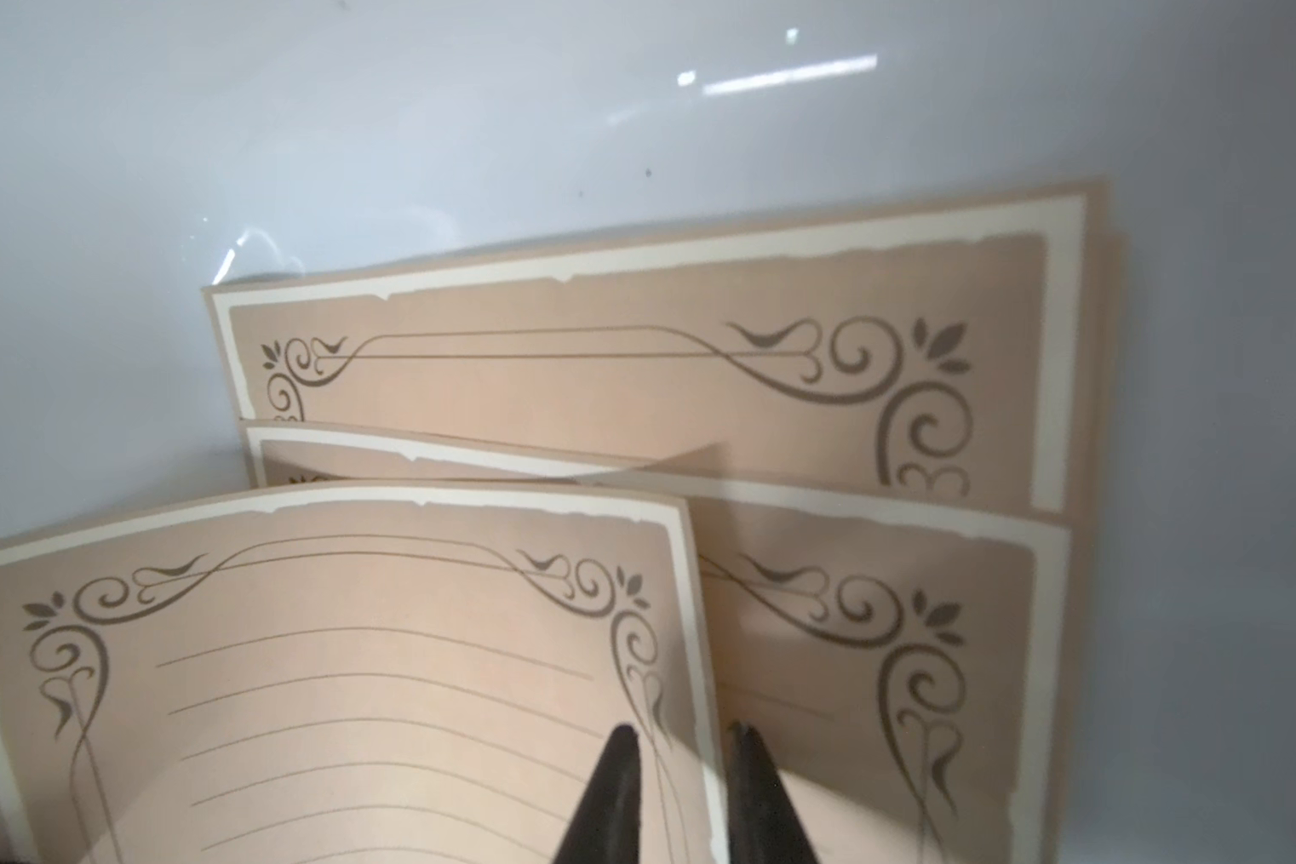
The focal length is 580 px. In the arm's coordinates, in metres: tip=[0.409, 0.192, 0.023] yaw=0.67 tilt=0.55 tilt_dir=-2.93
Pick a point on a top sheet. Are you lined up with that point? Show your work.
Top sheet: at (375, 703)
Where the gripper would land: (700, 726)
Offset right in the image: about -0.084 m
Offset up in the image: about -0.023 m (measured in the arm's xy plane; from this camera angle, the point appears above the landing spot)
Image right, in the arm's axes = (cos(yaw), sin(yaw)) = (cos(0.67), sin(0.67)) = (0.784, 0.621)
Image up, in the arm's axes = (-sin(yaw), cos(yaw)) = (-0.621, 0.784)
Move = offset right * image right + offset up * image up = -0.084 * (0.784, 0.621) + (-0.023) * (-0.621, 0.784) = (-0.052, -0.070) m
Goal = tip + move = (0.409, 0.192) + (-0.052, -0.070) = (0.357, 0.122) m
Distance to move = sqrt((-0.052)^2 + (-0.070)^2) = 0.087 m
Lined up (within 0.02 m)? 0.087 >= 0.02, so no
